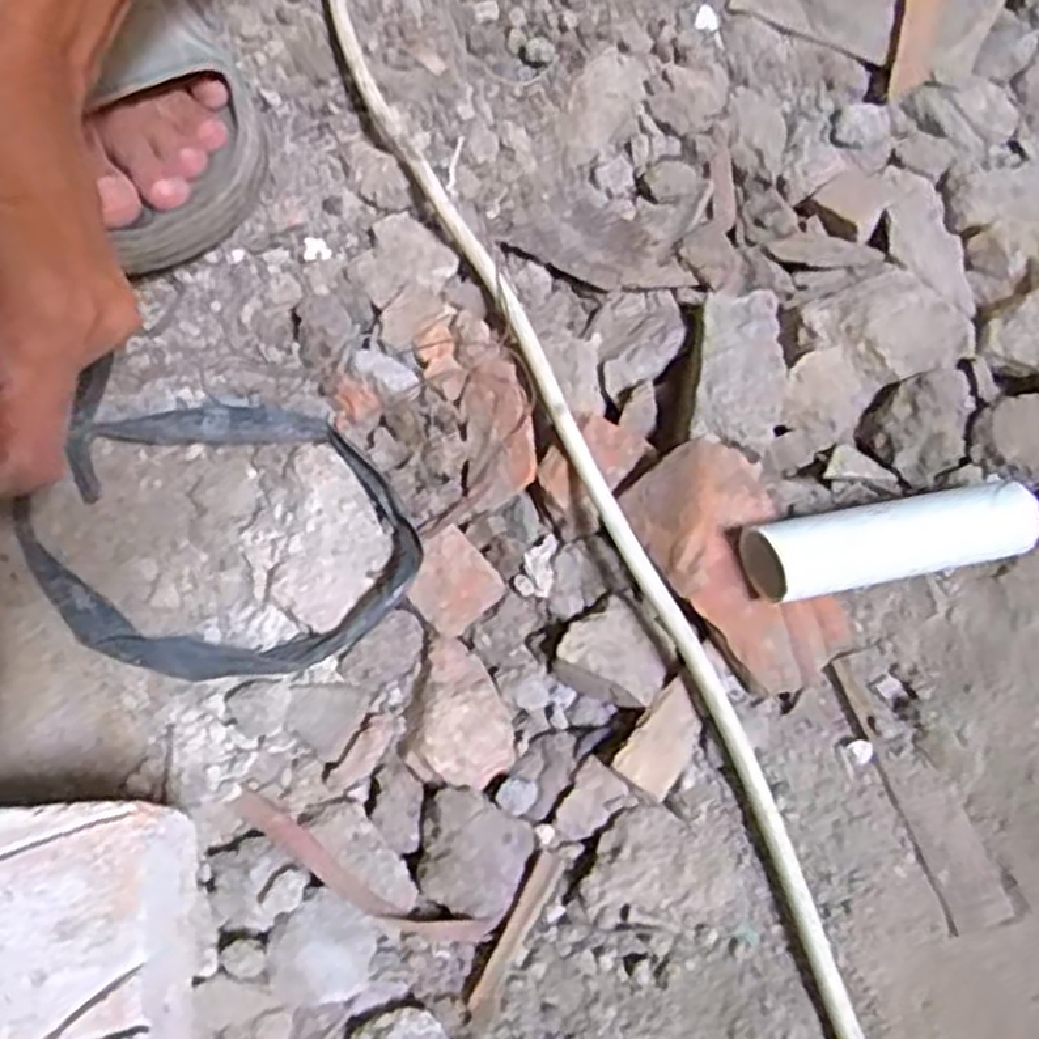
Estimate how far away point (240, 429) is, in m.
0.388
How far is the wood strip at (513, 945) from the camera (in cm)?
36.4
